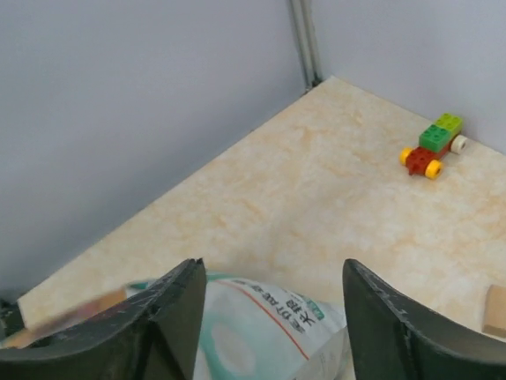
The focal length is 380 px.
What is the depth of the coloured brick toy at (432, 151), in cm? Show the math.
Physical size ≈ 10.8 cm
Opposite edges: (409, 173), (462, 125)
Size in pixels = √((462 − 409)² + (173 − 125)²) = 72 px
Depth = focal length × physical size ÷ size in pixels = 380 × 10.8 ÷ 72 = 57.0 cm
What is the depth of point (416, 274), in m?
0.484
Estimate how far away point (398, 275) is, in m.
0.488
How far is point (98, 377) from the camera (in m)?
0.061
